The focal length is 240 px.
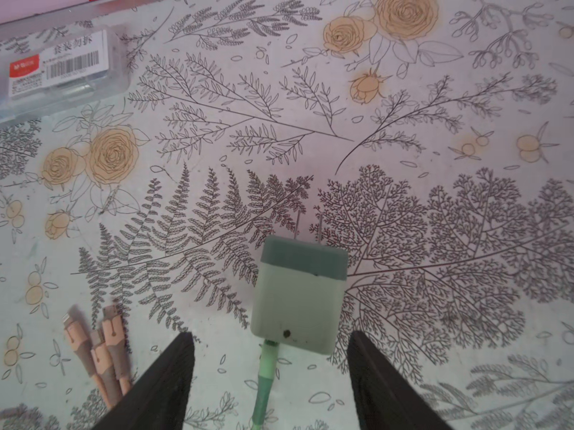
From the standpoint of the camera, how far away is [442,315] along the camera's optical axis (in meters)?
0.13

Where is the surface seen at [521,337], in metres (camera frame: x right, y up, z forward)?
(0.115, -0.056, 0.129)

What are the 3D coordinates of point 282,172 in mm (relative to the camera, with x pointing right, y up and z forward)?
(-3, 25, 150)

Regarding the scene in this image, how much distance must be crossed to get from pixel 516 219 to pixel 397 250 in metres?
0.06

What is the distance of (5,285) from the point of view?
0.15 m

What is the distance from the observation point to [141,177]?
156mm

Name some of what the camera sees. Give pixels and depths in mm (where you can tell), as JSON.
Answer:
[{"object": "floral mat", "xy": [453, 111], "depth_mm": 149}, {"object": "pale green plug", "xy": [299, 297], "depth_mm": 114}, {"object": "green cable", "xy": [264, 380]}]

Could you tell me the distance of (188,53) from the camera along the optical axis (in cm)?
16.8

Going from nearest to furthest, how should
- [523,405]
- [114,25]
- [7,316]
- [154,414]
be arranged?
[154,414]
[523,405]
[7,316]
[114,25]

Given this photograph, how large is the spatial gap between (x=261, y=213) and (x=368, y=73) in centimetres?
10.8

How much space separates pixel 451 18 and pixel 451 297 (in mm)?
161

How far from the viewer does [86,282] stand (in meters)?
0.15

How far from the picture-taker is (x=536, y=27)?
0.504 ft

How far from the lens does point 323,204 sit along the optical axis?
14.5 cm

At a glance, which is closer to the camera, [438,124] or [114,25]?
[438,124]

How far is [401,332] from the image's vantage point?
132 mm

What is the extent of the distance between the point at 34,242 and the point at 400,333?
237mm

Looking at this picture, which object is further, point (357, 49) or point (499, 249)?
point (357, 49)
